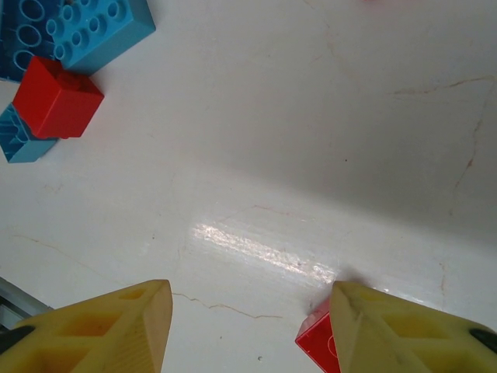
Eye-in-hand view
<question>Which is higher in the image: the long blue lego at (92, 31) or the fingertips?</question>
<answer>The long blue lego at (92, 31).</answer>
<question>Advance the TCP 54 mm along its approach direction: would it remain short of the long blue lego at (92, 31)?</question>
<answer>Yes.</answer>
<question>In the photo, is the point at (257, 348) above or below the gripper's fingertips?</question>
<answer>Below.</answer>
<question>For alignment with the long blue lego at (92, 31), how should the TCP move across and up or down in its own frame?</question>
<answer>9.1 cm left / 7.4 cm up.</answer>
